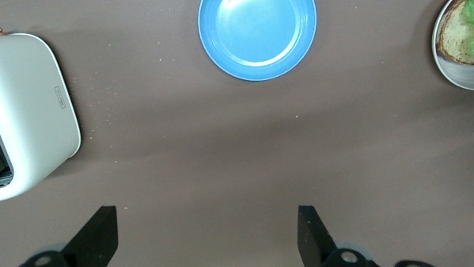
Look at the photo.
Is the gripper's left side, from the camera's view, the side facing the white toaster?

Yes.

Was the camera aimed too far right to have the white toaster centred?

Yes.

